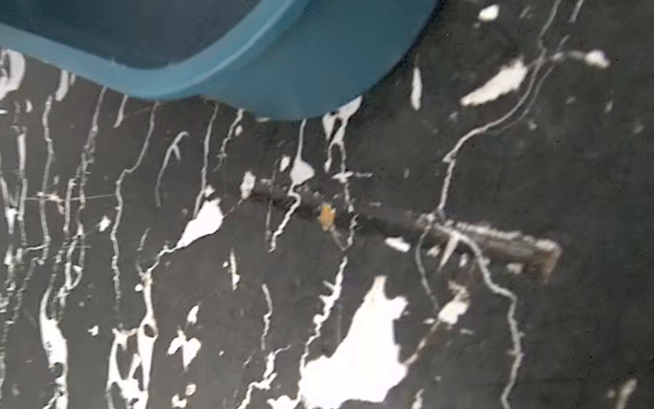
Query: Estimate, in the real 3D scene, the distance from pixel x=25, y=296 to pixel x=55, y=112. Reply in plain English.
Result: Measured point to point, pixel x=25, y=296 and pixel x=55, y=112 are 8.3 cm apart.
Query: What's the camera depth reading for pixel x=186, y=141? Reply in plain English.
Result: The camera sees pixel x=186, y=141 at a depth of 21.4 cm.
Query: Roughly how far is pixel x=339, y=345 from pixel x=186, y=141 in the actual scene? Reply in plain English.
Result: The distance separating pixel x=339, y=345 and pixel x=186, y=141 is roughly 9.4 cm.
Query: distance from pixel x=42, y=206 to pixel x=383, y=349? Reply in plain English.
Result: A straight line from pixel x=42, y=206 to pixel x=383, y=349 would be 18.2 cm long.
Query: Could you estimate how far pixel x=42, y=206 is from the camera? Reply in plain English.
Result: The camera depth at pixel x=42, y=206 is 25.6 cm.
